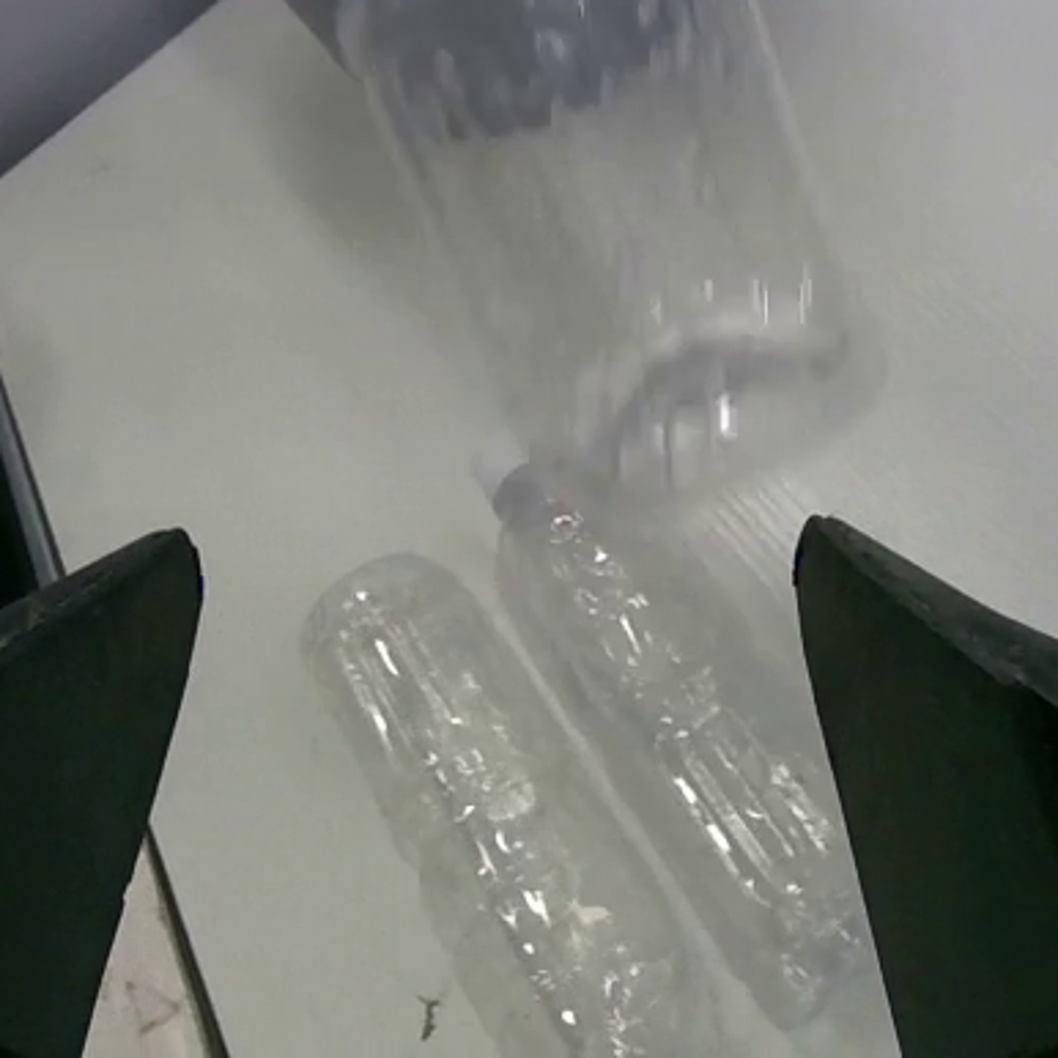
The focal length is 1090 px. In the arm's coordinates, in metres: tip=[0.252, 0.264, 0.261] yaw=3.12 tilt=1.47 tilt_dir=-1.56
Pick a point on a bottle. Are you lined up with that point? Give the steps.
Bottle: at (557, 927)
Where the gripper would land if lowered vertically: (782, 853)
Error right in the image ~ -0.071 m
Error up in the image ~ -0.016 m
Image right, in the arm's axes = (cos(yaw), sin(yaw)) = (cos(3.12), sin(3.12)) = (-1.000, 0.022)
Image up, in the arm's axes = (-sin(yaw), cos(yaw)) = (-0.022, -1.000)
Move = error right * image right + error up * image up = -0.071 * (-1.000, 0.022) + (-0.016) * (-0.022, -1.000) = (0.071, 0.014) m
Target = tip + move = (0.252, 0.264) + (0.071, 0.014) = (0.323, 0.278) m
Length of the move = sqrt(0.071**2 + 0.014**2) = 0.072 m
Lined up (within 0.02 m)? 0.072 >= 0.02, so no
